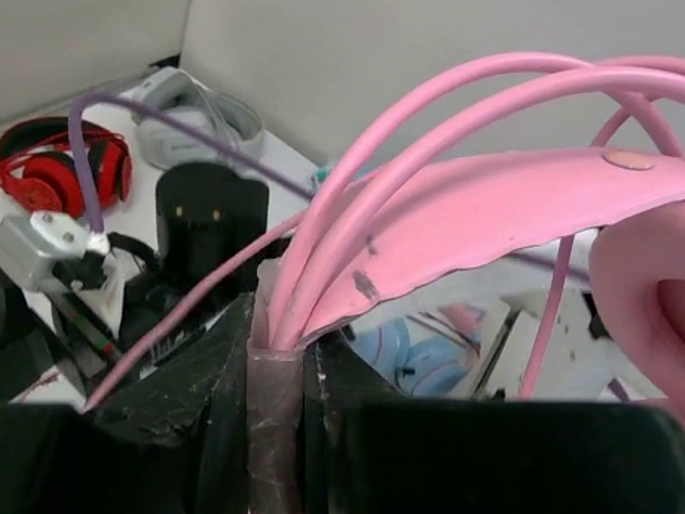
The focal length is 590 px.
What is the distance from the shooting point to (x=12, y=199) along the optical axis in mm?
709

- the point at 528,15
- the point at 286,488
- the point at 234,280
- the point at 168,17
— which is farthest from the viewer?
the point at 168,17

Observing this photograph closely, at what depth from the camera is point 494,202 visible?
0.409ft

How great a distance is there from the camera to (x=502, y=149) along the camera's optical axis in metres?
0.828

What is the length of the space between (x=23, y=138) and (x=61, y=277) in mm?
517

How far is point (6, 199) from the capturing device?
70.6 centimetres

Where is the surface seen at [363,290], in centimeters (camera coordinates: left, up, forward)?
(-0.4, -0.6, 11.5)

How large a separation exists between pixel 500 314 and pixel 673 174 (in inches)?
31.62

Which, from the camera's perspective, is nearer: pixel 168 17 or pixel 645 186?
pixel 645 186

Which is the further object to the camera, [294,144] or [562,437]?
[294,144]

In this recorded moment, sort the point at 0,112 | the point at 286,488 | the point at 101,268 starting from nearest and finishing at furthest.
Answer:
the point at 286,488, the point at 101,268, the point at 0,112

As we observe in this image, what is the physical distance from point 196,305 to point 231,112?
628mm

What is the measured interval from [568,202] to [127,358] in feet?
0.846

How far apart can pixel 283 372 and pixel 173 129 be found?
74.8 centimetres

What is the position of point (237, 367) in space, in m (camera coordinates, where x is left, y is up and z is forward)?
(0.019, -0.019, 0.102)

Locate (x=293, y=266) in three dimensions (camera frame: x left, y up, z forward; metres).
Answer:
(0.010, -0.002, 0.119)

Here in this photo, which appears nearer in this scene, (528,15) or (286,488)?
(286,488)

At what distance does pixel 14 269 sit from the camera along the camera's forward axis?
29.4cm

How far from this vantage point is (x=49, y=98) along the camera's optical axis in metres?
0.844

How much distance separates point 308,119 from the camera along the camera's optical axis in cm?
96.0

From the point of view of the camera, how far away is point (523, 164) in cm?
13.1

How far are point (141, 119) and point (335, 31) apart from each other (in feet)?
1.008

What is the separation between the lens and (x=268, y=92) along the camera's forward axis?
0.977 m
